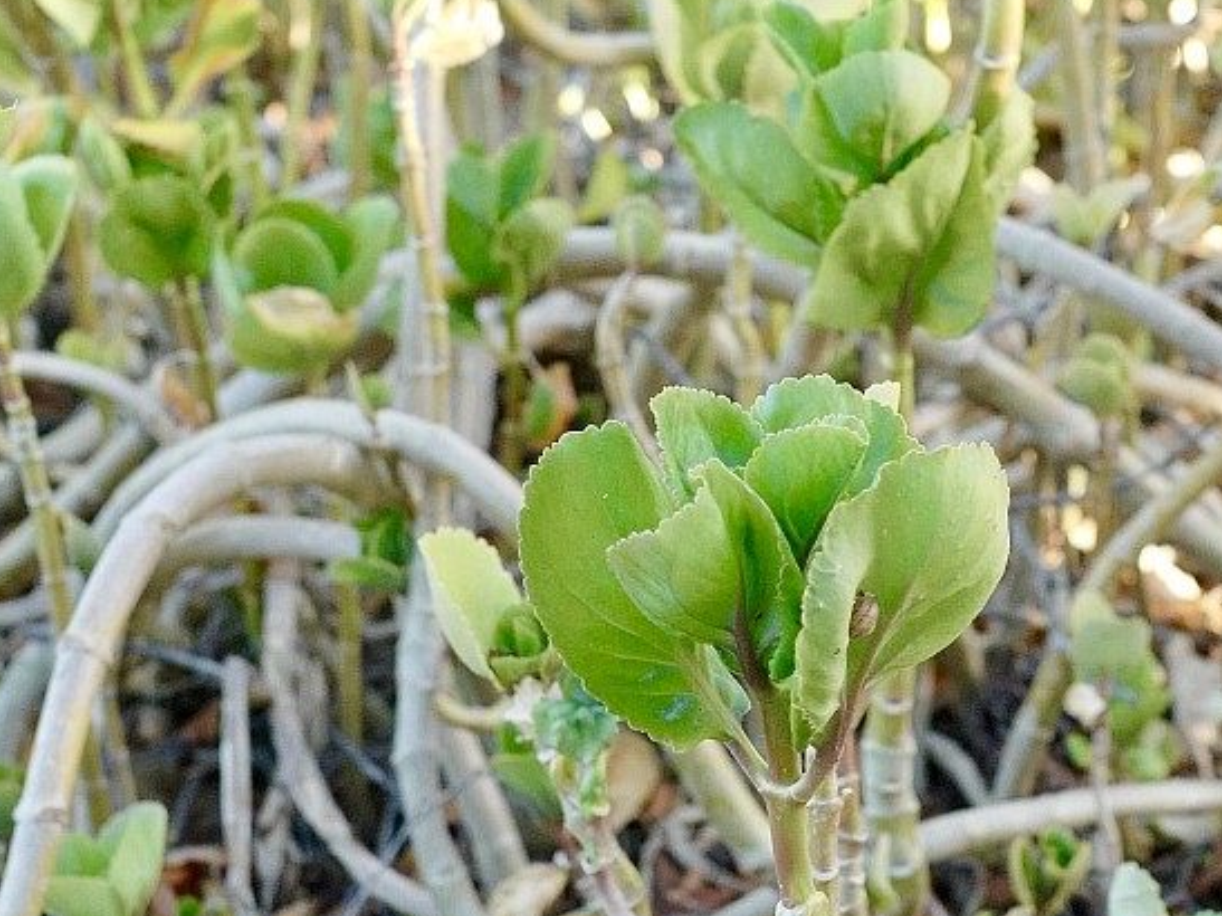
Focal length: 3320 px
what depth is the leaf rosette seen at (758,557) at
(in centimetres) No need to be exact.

73 centimetres.

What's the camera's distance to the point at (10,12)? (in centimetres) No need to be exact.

143 centimetres.

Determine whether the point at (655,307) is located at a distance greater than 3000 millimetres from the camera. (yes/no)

No.

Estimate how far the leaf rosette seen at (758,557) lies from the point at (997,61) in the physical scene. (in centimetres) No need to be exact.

42 centimetres.

